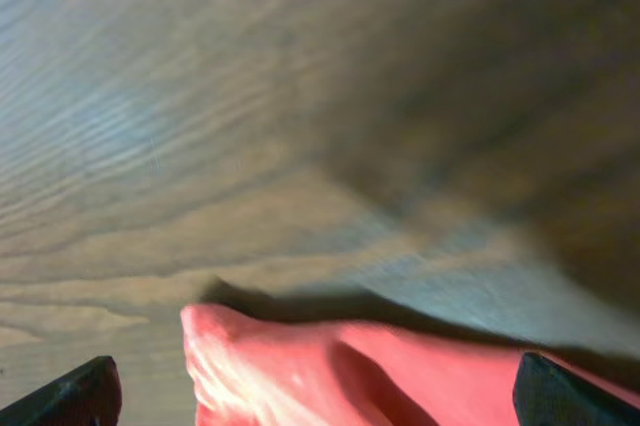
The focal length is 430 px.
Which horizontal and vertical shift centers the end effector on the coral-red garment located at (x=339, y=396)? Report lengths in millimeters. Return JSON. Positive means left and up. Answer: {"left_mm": -9, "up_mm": -45}
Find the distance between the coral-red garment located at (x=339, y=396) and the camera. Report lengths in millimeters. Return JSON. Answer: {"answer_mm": 153}
